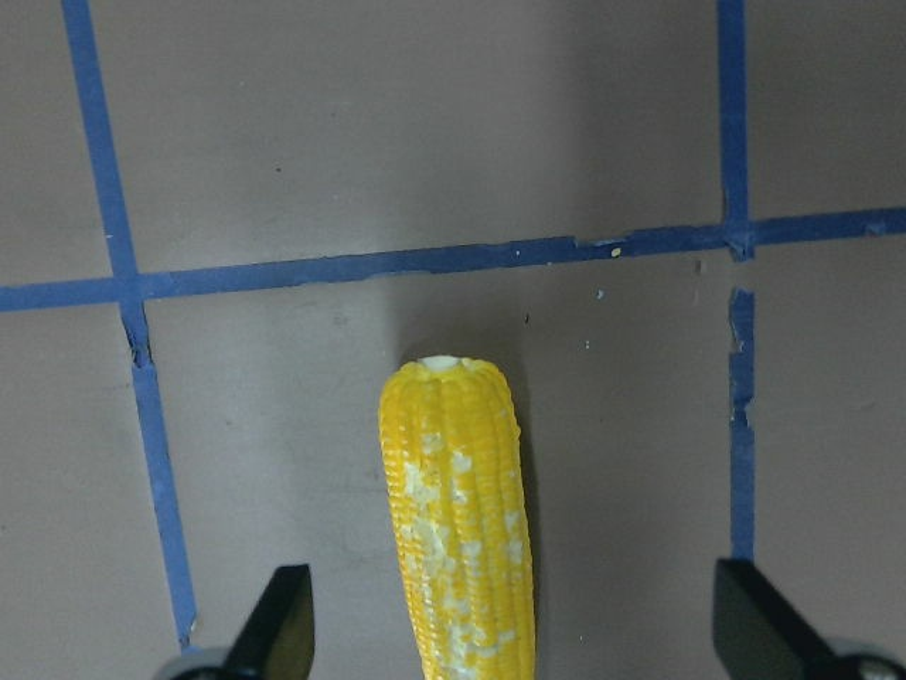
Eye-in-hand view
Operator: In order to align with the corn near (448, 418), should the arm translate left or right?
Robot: left
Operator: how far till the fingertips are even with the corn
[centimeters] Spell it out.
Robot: six centimetres
